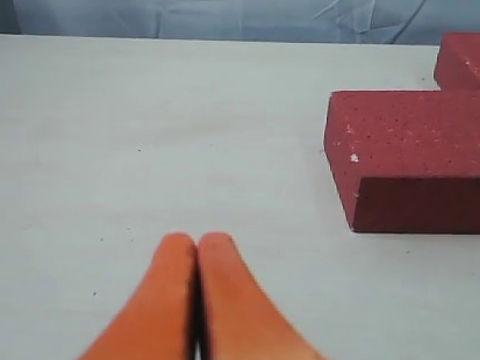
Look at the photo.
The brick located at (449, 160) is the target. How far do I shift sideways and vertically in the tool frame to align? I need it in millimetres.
Right by 170 millimetres / down by 84 millimetres
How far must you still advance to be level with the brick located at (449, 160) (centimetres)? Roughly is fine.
Approx. 25 centimetres
